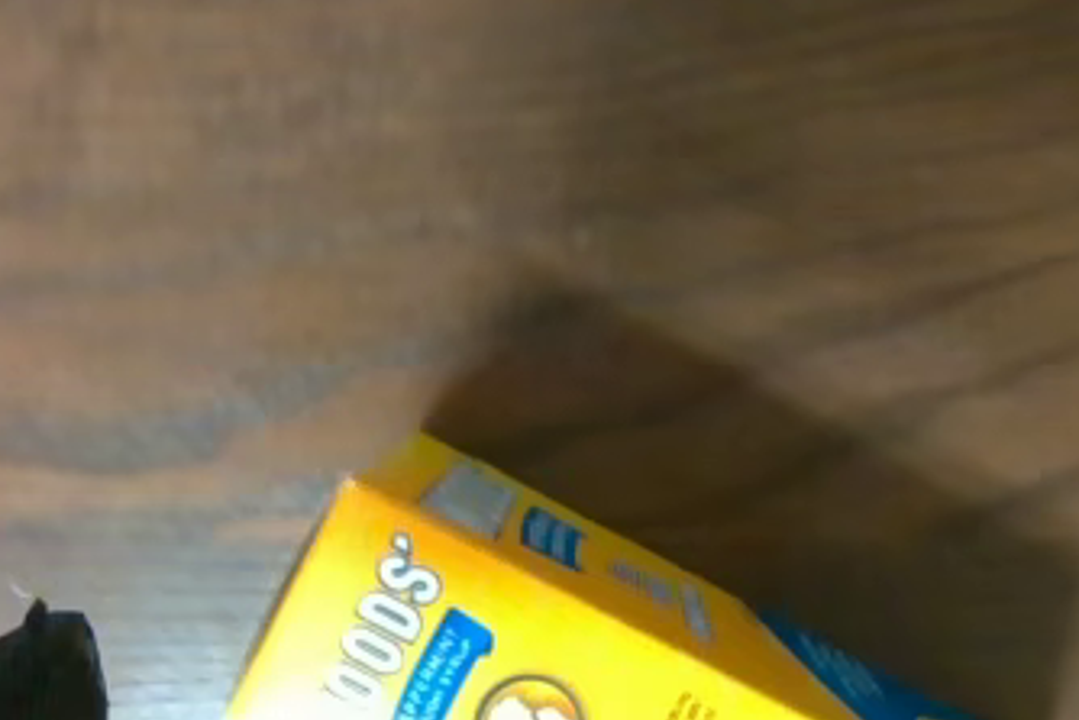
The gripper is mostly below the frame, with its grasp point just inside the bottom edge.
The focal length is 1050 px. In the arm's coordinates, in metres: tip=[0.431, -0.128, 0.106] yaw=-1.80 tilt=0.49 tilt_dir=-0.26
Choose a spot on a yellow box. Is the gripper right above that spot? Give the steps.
Yellow box: at (502, 669)
Spot straight below the gripper: (610, 572)
Offset right in the picture ≈ -0.016 m
Offset up in the picture ≈ -0.012 m
Picture right, in the arm's axes = (cos(yaw), sin(yaw)) = (cos(-1.80), sin(-1.80)) = (-0.227, -0.974)
Picture up, in the arm's axes = (-sin(yaw), cos(yaw)) = (0.974, -0.227)
Move = offset right · picture right + offset up · picture up = -0.016 · (-0.227, -0.974) + (-0.012) · (0.974, -0.227) = (-0.008, 0.018) m
New position = tip + move = (0.431, -0.128) + (-0.008, 0.018) = (0.423, -0.110) m
Length of the move = √((-0.008)² + 0.018²) = 0.01970 m
Lined up (within 0.02 m)? 0.01970 < 0.02, so yes
